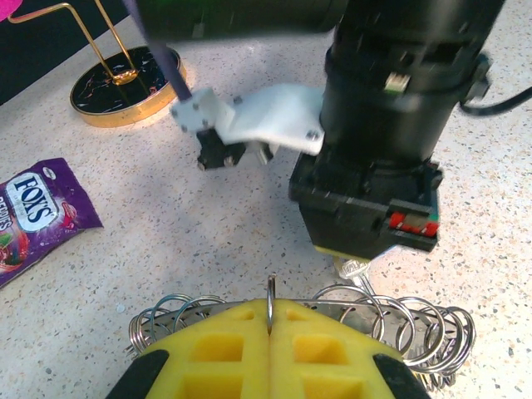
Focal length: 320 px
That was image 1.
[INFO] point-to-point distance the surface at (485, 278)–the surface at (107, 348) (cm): 27.8
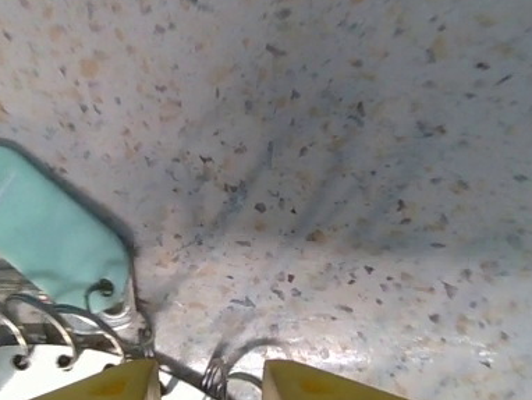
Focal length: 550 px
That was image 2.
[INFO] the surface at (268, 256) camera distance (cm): 12.3
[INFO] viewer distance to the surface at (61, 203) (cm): 12.0
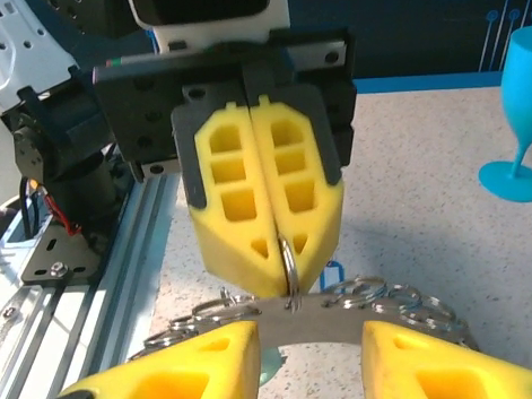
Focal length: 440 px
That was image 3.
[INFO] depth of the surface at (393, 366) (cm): 7.0
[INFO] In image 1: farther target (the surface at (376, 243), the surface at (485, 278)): surface at (485, 278)
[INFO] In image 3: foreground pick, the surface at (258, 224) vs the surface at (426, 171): surface at (258, 224)
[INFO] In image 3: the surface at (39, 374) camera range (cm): 35.6
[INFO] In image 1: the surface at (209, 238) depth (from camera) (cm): 28.2
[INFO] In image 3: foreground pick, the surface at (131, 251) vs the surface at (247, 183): surface at (247, 183)
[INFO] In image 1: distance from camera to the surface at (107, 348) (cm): 24.1
